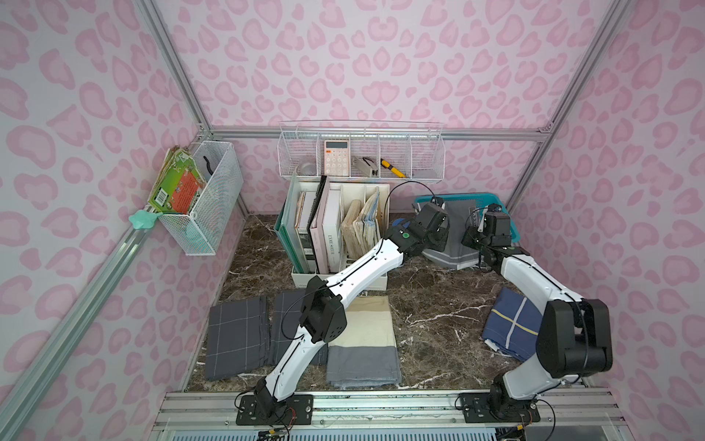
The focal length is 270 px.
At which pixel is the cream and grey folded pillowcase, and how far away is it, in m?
(365, 355), 0.830 m
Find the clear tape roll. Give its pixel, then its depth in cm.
(309, 169), 100.0 cm
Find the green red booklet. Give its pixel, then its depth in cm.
(180, 182), 74.8 cm
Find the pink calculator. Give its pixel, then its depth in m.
(337, 162), 0.966 m
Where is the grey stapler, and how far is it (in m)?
(364, 163), 1.009 m
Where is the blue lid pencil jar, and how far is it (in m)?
(407, 224), 0.684 m
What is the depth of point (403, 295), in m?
0.972
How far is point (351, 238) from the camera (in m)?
0.964
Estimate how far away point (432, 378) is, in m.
0.802
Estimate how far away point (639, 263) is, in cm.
69.8
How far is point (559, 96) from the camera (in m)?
0.894
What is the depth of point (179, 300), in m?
0.845
